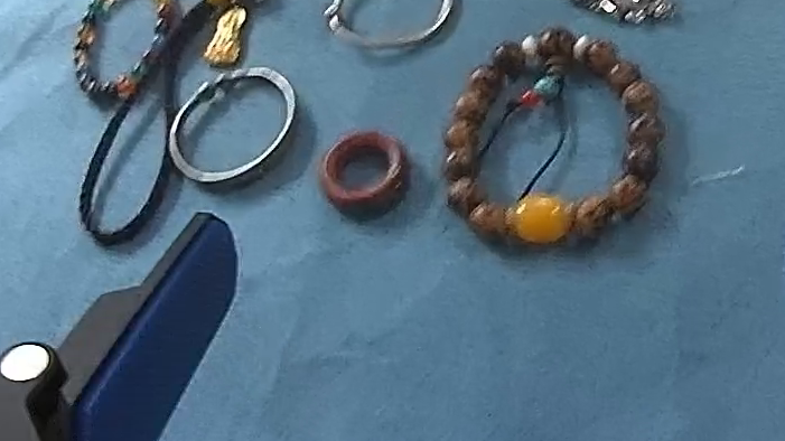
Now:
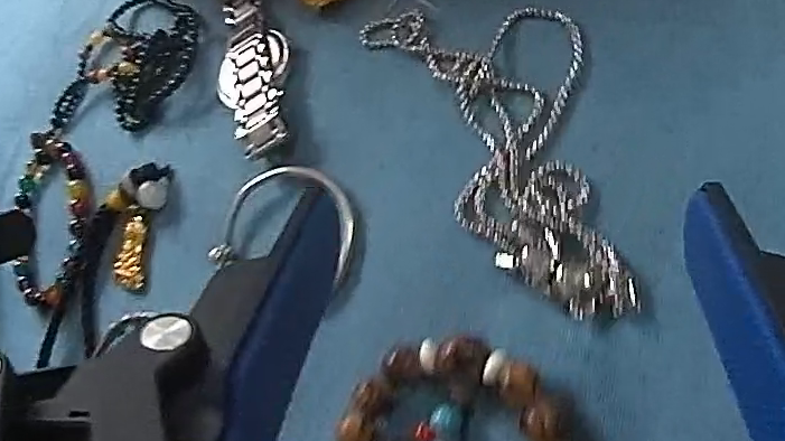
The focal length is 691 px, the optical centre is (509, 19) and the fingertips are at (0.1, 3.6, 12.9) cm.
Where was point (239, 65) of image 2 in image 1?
out of view
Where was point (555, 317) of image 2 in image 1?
[615, 25]
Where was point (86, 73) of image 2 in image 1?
out of view
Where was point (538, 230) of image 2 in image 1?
out of view
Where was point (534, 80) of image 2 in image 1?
out of view
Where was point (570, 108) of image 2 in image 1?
out of view
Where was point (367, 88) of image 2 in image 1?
out of view
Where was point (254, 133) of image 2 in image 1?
out of view
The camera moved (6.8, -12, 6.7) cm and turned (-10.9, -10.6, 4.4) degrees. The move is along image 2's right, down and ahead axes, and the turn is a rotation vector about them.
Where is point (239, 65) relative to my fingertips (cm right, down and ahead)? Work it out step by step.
Same point in image 1: out of view, so can't triangulate
Depth ≈ 22.8 cm
Right of the camera ≈ -9.4 cm
Down from the camera ≈ 1.6 cm
From the fingertips = (right, down, depth) - fingertips = (-9.4, 1.6, 22.8) - (0.1, 3.6, 12.9) = (-9.5, -2.0, 9.9) cm
Between the fingers? no
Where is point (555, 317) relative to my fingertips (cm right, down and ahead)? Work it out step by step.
Same point in image 1: (615, 25)
Lens distortion: noticeable, but triangulation still works here
Without the rotation = (615, 25) rotated by (10.9, 10.6, -4.4) degrees = (750, -125)
Parallax in y = -125 - 317 = -442 px
Pixels from centre = -125 - 19 = -144 px
Depth = (focal length * move down - pixels from centre * move ahead) / parallax = (691 * (-12) - (-144) * 6.7) / (-442) = (-8292 - (-964.8)) / (-442) = -7327.2 / (-442) = 16.6 cm
Right of the camera ≈ 1.2 cm
Down from the camera ≈ 7.7 cm
From the fingertips = (right, down, depth) - fingertips = (1.2, 7.7, 16.6) - (0.1, 3.6, 12.9) = (1.1, 4.1, 3.7) cm
Between the fingers? no
